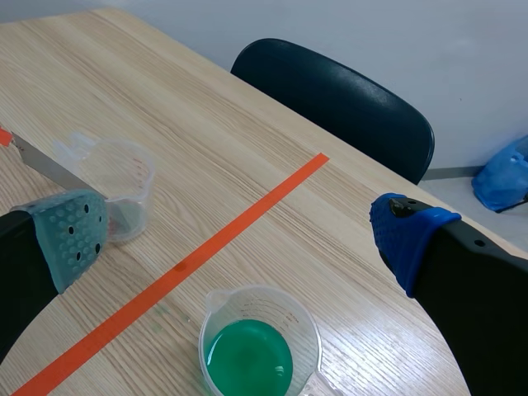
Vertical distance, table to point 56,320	0.0 inches
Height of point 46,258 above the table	9.7 inches
